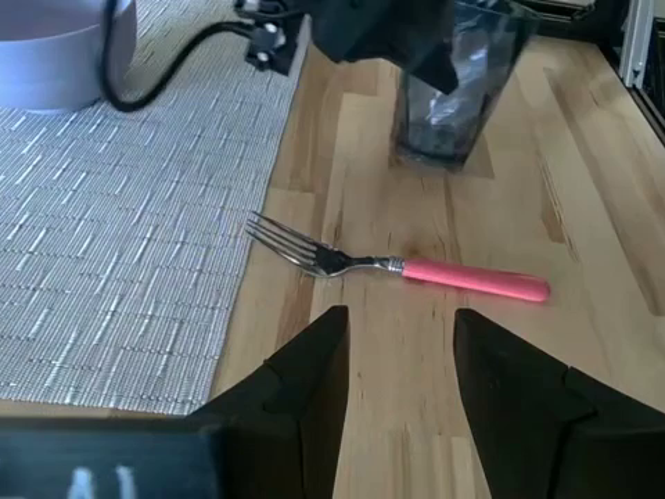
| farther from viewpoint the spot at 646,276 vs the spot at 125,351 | The spot at 646,276 |
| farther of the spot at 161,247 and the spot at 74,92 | The spot at 74,92 |
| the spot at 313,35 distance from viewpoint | 22.7 centimeters |
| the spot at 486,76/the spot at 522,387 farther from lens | The spot at 486,76 |
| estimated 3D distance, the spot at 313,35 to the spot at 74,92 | 21.4 centimeters |
